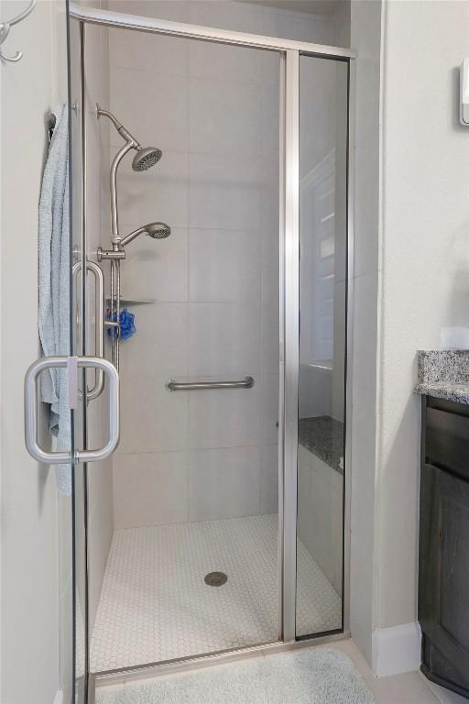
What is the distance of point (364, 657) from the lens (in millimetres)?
1302

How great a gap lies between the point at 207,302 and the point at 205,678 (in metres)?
1.52

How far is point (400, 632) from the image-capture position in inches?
49.8

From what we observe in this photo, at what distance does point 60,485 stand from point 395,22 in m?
1.53

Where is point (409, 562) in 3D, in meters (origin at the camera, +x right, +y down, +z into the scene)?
(0.54, 0.65, 1.27)

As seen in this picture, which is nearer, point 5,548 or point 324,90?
point 5,548

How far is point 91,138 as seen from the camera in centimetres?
139

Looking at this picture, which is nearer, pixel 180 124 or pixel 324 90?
pixel 324 90

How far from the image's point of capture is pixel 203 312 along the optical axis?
6.99 ft

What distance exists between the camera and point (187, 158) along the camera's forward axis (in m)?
2.06

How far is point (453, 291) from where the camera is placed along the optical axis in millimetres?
1281

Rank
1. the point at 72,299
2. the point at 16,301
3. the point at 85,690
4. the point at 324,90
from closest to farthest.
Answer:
the point at 72,299, the point at 16,301, the point at 85,690, the point at 324,90

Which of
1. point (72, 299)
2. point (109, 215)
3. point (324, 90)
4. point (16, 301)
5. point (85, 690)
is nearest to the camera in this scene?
point (72, 299)

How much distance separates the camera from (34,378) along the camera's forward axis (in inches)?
25.5

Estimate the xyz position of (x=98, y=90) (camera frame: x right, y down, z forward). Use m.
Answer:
(-0.54, -1.03, 1.63)

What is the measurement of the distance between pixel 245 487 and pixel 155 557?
1.91 ft

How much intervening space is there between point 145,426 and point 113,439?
4.71ft

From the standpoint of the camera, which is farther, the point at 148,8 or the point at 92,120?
the point at 148,8

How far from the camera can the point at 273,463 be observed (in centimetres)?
224

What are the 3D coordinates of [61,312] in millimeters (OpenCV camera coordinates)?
(-370, -85, 885)

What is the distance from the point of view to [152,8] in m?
1.98

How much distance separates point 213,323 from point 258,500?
38.7 inches

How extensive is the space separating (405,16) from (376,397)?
1109 millimetres
